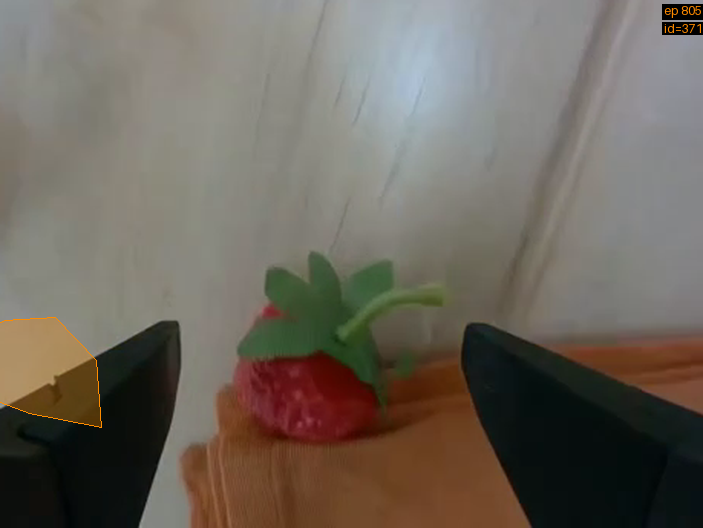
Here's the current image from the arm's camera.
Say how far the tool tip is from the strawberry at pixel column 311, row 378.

1.4 cm.

